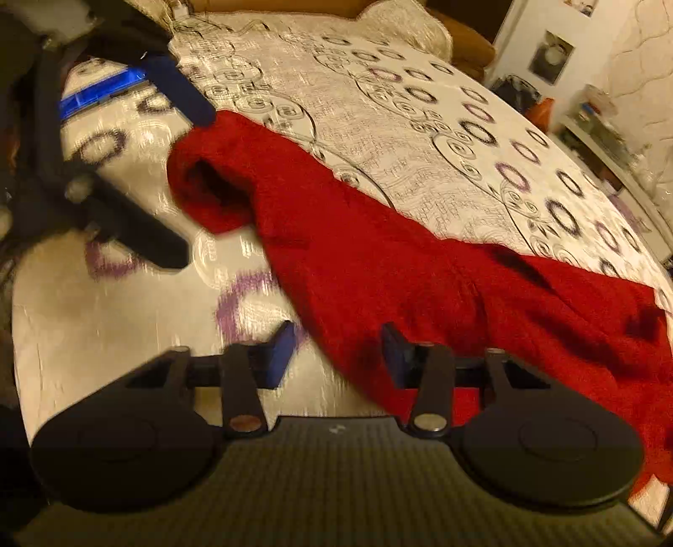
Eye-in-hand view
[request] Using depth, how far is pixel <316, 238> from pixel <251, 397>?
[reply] 5.4 inches
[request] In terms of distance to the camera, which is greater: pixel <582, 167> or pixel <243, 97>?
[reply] Pixel <582, 167>
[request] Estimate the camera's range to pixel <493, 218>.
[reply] 11.3 inches
